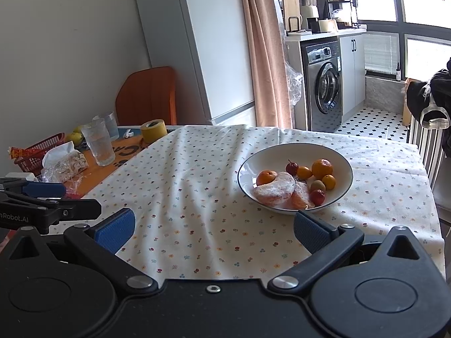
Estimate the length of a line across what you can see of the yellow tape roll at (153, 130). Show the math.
True size ≈ 7.7 cm
Edge pixels: (142, 135), (165, 127)
Size in pixels = √((165 − 142)² + (135 − 127)²) = 24 px
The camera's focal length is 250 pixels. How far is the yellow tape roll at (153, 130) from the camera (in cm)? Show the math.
Distance from the camera = focal length × true size / size in pixels = 250 × 7.7 / 24 = 80.2 cm
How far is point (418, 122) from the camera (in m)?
0.891
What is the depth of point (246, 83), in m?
1.358
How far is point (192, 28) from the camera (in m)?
1.063
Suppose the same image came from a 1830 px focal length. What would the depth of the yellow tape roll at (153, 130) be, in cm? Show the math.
Distance from the camera = focal length × true size / size in pixels = 1830 × 7.7 / 24 = 587.1 cm
